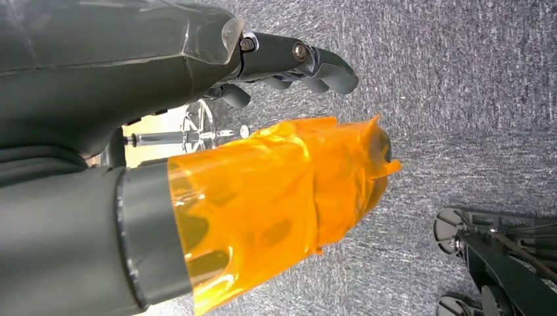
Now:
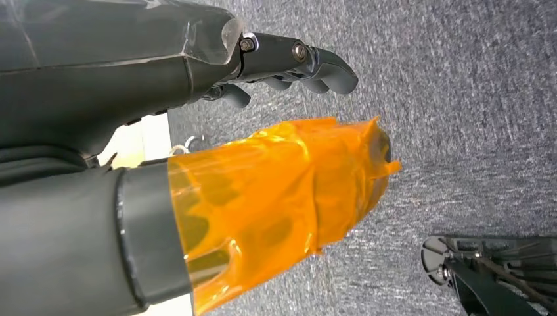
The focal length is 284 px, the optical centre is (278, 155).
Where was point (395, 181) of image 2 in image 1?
[417, 151]
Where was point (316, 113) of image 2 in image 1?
hidden
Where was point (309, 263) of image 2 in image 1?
hidden
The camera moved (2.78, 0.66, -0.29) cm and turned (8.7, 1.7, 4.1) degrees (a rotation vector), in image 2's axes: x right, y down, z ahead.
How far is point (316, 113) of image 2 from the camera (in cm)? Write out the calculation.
Same point in image 1: hidden, so can't triangulate
Depth ≈ 74.5 cm
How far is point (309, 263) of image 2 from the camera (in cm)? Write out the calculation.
Same point in image 1: hidden, so can't triangulate
Depth ≈ 77.0 cm
